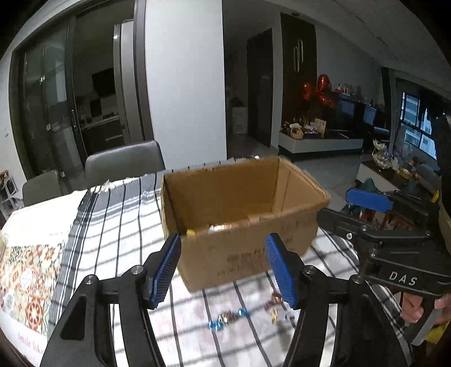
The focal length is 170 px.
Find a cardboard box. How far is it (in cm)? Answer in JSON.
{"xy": [242, 214], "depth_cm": 38.7}
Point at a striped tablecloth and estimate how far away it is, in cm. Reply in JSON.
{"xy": [118, 225], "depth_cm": 39.4}
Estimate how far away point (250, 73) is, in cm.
279.4
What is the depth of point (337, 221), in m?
0.117
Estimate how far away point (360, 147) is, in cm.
257.1
